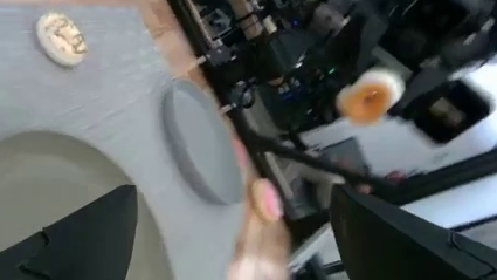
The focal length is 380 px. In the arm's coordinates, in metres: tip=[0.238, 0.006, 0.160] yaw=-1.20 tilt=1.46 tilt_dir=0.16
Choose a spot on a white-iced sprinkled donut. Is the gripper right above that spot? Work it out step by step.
White-iced sprinkled donut: pixel (57, 33)
Spot straight below the gripper: left of the picture
Offset right in the picture ~ -0.040 m (as if seen from straight overhead; perspective puts the point's pixel right of the landing spot)
Offset up in the picture ~ 0.244 m
Picture right, in the arm's axes = (cos(yaw), sin(yaw)) = (cos(-1.20), sin(-1.20)) = (0.362, -0.932)
Picture up, in the arm's axes = (-sin(yaw), cos(yaw)) = (0.932, 0.362)
Move = offset right * picture right + offset up * picture up = -0.040 * (0.362, -0.932) + 0.244 * (0.932, 0.362) = (0.213, 0.126) m
Goal = tip + move = (0.238, 0.006) + (0.213, 0.126) = (0.451, 0.132) m
Length of the move = sqrt(0.213**2 + 0.126**2) = 0.247 m
Lined up (within 0.02 m)? 0.247 >= 0.02, so no
